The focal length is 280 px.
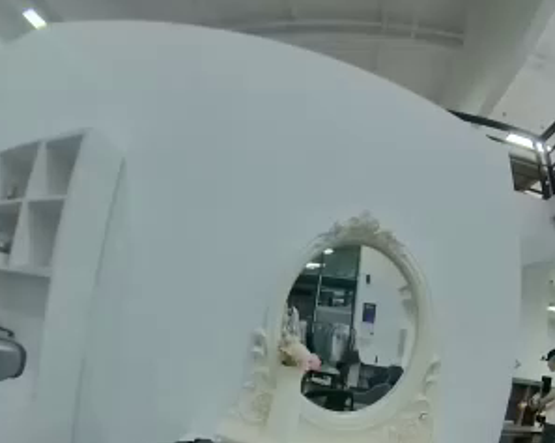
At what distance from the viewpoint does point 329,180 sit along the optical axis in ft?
3.611

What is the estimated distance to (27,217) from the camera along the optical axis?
36.69 inches

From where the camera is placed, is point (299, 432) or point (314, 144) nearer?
point (299, 432)

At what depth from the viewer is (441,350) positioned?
85.2 centimetres

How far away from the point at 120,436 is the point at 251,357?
2.123 feet

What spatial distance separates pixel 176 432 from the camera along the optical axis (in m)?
0.790

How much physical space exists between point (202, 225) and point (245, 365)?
1.799ft

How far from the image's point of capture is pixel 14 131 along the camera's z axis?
146.1cm

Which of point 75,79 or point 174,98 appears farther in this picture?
point 75,79

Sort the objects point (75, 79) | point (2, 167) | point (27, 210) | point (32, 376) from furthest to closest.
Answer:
point (75, 79)
point (2, 167)
point (27, 210)
point (32, 376)

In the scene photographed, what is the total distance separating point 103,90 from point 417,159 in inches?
62.80

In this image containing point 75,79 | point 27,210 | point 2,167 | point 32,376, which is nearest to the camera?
point 32,376

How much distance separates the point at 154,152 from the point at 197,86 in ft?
1.288

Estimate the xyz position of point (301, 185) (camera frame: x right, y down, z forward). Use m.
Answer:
(0.090, -0.131, 1.100)

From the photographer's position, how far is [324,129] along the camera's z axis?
1.186m

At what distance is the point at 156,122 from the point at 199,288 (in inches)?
33.05

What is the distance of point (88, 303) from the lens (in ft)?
3.162

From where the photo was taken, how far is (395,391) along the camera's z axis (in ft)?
2.686

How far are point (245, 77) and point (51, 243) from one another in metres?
1.162

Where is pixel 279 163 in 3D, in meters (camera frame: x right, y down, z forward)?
(0.010, -0.222, 1.141)

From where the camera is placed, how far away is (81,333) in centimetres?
90.4

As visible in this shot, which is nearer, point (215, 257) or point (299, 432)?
point (299, 432)

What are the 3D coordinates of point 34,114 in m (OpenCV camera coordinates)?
(-1.520, -0.834, 1.475)
